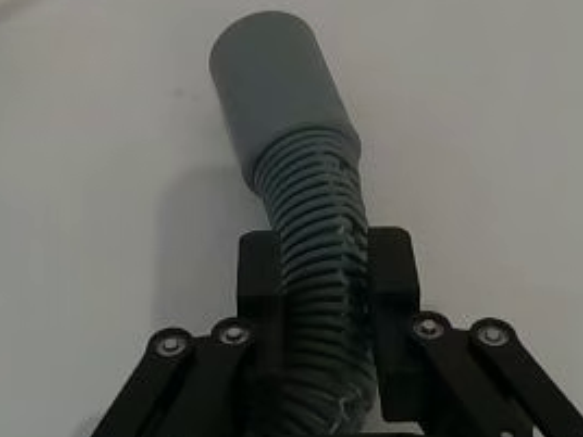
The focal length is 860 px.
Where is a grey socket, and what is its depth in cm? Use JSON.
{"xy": [266, 79], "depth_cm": 18.8}
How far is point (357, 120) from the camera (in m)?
0.206
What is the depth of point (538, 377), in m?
0.142
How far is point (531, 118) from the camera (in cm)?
20.4
